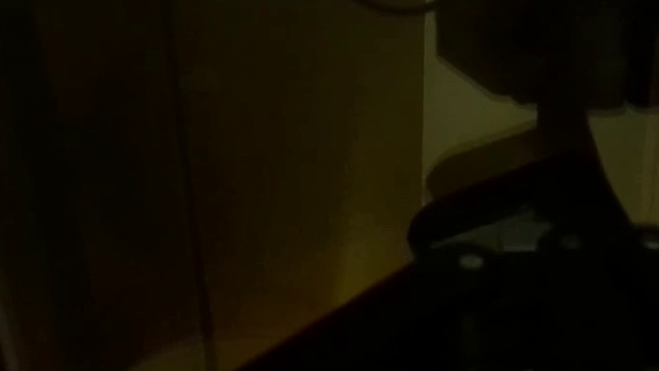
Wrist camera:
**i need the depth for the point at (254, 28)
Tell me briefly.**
From the viewpoint of this photo, the point at (254, 28) is 293 mm away.

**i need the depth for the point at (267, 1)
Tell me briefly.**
From the viewpoint of this photo, the point at (267, 1) is 286 mm away.

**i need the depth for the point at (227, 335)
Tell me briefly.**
From the viewpoint of this photo, the point at (227, 335) is 373 mm away.

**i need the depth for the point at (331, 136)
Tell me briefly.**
From the viewpoint of this photo, the point at (331, 136) is 306 mm away.

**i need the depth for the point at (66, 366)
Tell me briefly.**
From the viewpoint of this photo, the point at (66, 366) is 298 mm away.

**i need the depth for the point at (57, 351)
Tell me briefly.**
From the viewpoint of this photo, the point at (57, 351) is 294 mm away.

